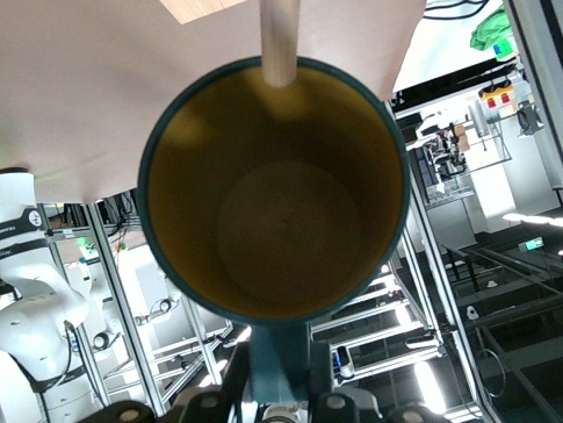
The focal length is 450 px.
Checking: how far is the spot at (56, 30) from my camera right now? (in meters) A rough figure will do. 0.56 m
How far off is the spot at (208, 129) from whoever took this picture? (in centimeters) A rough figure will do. 14 cm
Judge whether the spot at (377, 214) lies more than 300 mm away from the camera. no
